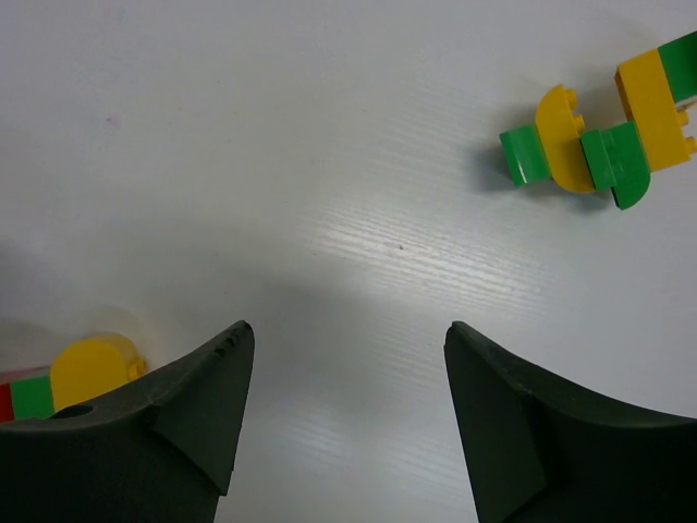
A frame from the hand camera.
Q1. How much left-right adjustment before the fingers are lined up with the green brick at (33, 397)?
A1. 18 centimetres left.

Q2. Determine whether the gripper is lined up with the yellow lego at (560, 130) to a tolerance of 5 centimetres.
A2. No.

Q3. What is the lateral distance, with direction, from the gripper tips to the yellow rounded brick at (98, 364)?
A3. 14 centimetres left.

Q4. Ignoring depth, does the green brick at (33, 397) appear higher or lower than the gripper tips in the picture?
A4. Lower.

